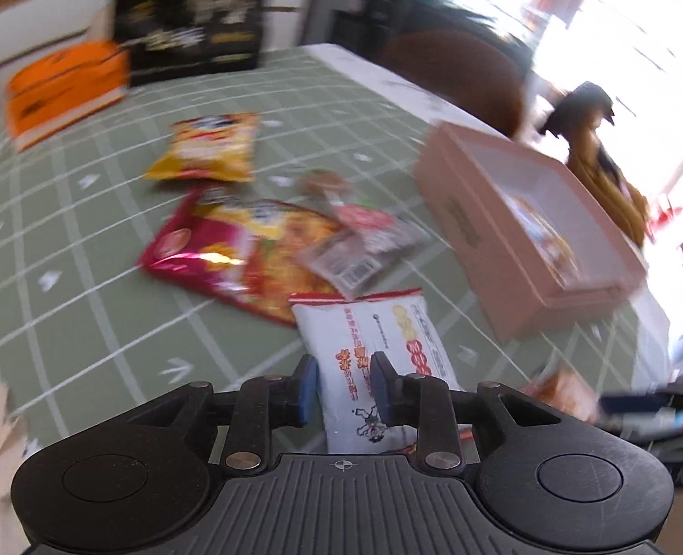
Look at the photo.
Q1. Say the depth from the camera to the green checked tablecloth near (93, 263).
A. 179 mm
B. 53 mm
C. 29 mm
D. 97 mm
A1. A

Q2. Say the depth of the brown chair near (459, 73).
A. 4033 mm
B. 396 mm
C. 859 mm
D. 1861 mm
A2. C

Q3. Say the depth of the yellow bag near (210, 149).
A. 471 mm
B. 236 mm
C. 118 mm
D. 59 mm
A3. B

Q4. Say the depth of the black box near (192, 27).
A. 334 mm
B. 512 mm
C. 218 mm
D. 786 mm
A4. A

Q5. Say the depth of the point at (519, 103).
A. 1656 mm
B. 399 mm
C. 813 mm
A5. C

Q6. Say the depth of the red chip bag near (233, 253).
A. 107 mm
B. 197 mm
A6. B

